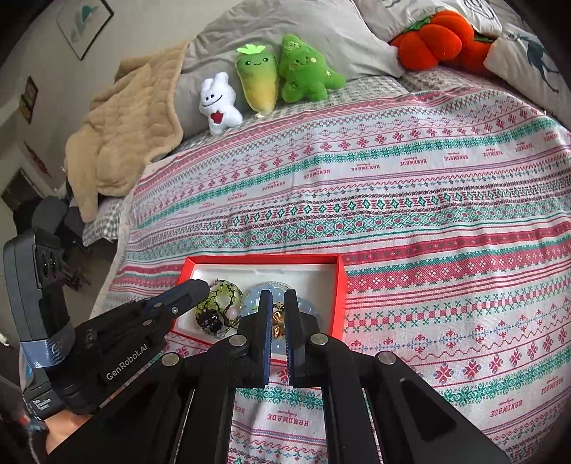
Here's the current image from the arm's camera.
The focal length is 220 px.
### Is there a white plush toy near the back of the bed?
Yes, there is

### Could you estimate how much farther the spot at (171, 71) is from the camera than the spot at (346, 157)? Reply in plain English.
The distance from the camera to the spot at (171, 71) exceeds that to the spot at (346, 157) by 0.271 m.

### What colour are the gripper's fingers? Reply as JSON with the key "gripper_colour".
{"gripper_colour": "black"}

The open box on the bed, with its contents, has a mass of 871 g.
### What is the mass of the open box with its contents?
The open box with its contents has a mass of 871 g.

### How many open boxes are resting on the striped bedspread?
Just one

